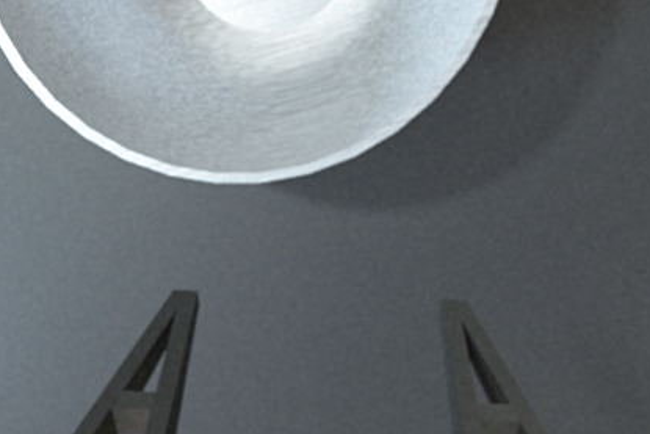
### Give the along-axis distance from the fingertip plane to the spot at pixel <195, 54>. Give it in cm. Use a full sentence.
For the fingertips to be even with the spot at pixel <195, 54>, the arm must advance 15.9cm.

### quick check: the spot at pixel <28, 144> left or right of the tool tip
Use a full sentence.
To center on the spot at pixel <28, 144>, the arm must translate left.

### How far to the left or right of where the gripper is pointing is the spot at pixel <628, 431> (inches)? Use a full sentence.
The lateral shift required before the jaws line up with the spot at pixel <628, 431> is 5.0in to the right.

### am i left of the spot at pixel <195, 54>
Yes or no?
no

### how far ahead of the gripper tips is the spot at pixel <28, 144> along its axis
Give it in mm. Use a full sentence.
Looking down the gripper's axis, the fingertips are behind the spot at pixel <28, 144> by 152mm.

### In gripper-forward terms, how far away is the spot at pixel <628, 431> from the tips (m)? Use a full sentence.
Looking down the gripper's axis, the fingertips are behind the spot at pixel <628, 431> by 0.075m.

